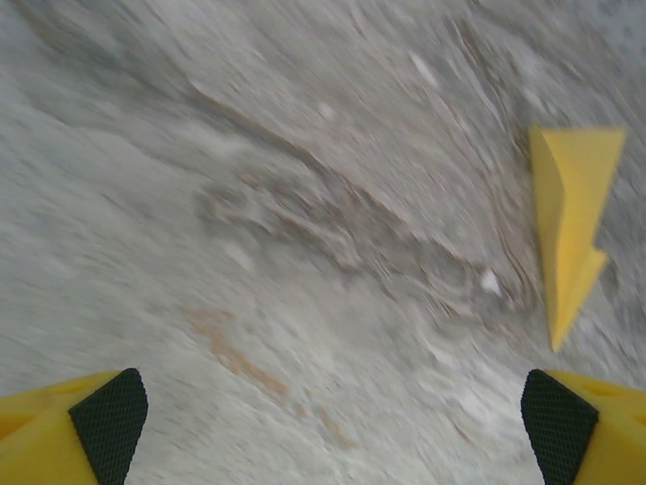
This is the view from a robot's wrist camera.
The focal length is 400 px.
How far away does the paper plane at (x=567, y=222) sit from the point where this was shot (centimetres)?
approx. 32.5cm
Which one is deeper in the image, point (x=561, y=250) or point (x=363, y=202)?
point (x=561, y=250)
Need depth of point (x=367, y=46) from the camera. (in centimetres)
approx. 29.6cm
